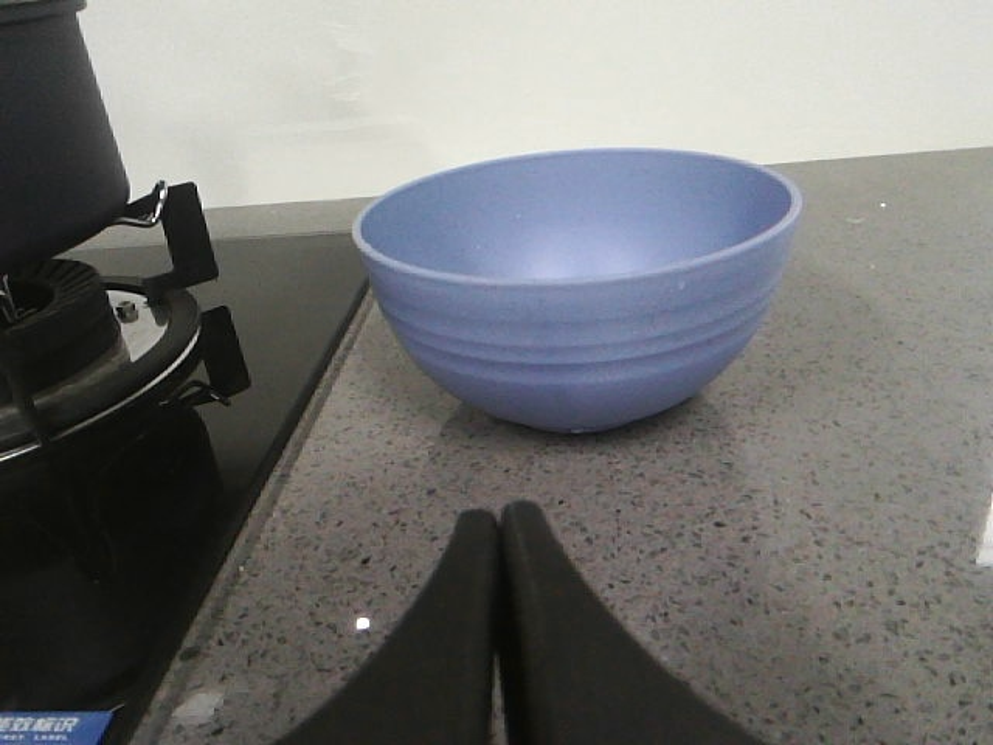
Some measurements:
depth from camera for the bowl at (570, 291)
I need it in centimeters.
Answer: 19.7 cm
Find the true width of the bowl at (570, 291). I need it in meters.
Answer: 0.122 m
